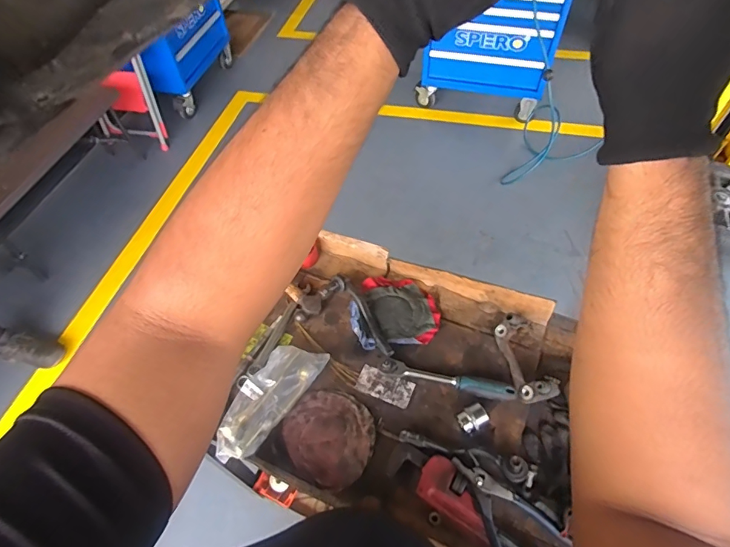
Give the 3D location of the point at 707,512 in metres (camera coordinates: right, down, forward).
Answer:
(0.190, 0.133, 0.240)

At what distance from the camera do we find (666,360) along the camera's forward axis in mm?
238

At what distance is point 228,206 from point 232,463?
138.8 cm

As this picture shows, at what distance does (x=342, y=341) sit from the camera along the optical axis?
0.844 m

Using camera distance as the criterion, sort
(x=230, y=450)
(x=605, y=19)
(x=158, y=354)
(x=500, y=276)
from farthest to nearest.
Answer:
(x=500, y=276) → (x=230, y=450) → (x=158, y=354) → (x=605, y=19)

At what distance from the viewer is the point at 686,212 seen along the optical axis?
22.1cm

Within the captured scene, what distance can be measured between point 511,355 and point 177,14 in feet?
2.605

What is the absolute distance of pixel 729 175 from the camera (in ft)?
6.815

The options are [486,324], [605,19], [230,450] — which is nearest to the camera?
[605,19]

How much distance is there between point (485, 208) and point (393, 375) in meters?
1.456

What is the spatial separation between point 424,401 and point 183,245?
60.3 cm

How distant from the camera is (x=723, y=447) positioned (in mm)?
233

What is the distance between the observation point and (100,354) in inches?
9.97

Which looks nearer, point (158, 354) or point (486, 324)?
point (158, 354)

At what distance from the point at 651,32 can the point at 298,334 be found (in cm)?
75.3

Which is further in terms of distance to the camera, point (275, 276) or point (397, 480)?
point (397, 480)

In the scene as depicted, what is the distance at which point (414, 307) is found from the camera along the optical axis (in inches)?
33.82

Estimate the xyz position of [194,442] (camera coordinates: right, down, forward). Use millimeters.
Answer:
(-103, 101, 260)

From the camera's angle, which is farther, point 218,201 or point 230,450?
point 230,450

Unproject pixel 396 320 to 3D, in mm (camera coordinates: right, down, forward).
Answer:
(63, 92, 852)

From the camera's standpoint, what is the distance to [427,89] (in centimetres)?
267.4

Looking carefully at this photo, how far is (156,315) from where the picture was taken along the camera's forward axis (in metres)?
0.264

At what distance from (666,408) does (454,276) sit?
2.045 ft
